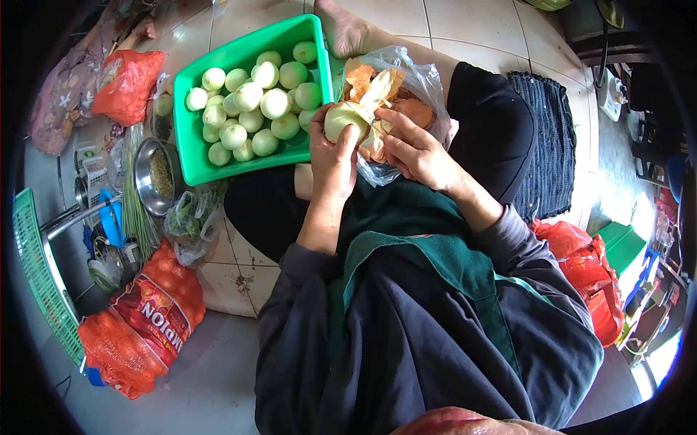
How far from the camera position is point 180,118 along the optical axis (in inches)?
14.38

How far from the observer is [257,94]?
36.0cm

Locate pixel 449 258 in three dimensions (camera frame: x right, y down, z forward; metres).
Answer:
(0.113, 0.041, 0.250)

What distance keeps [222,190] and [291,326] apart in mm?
444

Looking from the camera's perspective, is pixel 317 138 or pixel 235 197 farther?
pixel 235 197

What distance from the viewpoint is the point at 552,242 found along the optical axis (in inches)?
16.43

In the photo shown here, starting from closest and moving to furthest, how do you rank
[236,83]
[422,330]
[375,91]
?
[422,330] → [375,91] → [236,83]

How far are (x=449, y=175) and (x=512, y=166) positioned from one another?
15.9 cm

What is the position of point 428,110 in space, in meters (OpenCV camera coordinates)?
(0.129, -0.201, 0.344)

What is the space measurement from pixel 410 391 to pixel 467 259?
177mm

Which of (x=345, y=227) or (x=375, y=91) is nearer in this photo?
(x=375, y=91)

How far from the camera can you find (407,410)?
11.0 centimetres

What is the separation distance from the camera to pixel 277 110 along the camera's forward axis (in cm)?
37.5

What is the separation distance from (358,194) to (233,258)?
1.584 ft

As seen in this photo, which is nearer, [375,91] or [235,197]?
[375,91]

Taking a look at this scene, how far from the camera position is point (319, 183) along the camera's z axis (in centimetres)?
28.9

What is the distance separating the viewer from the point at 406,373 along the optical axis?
135 mm

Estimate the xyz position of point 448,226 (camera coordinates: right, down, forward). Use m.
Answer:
(0.160, 0.005, 0.361)

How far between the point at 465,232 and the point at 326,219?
0.23 m

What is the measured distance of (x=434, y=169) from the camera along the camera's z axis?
245 millimetres

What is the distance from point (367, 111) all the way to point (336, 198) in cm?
12.4

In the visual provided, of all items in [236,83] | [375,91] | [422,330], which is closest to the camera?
[422,330]

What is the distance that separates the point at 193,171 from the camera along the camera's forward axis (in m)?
0.42
